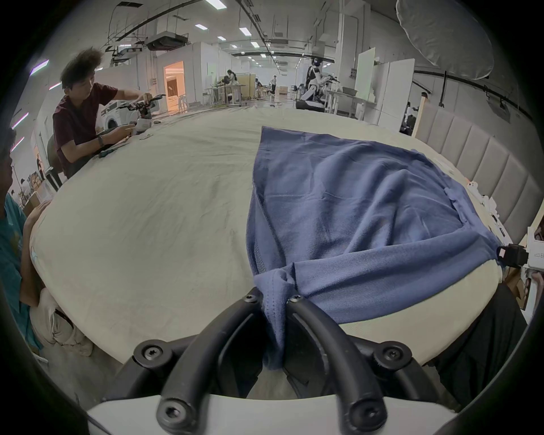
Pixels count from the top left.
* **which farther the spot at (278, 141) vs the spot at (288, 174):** The spot at (278, 141)
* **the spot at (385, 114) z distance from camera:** 89.0 in
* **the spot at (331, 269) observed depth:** 4.2 in
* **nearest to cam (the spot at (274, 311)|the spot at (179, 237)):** The spot at (274, 311)
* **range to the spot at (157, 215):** 6.2 in
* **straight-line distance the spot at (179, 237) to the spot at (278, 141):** 10.1 in
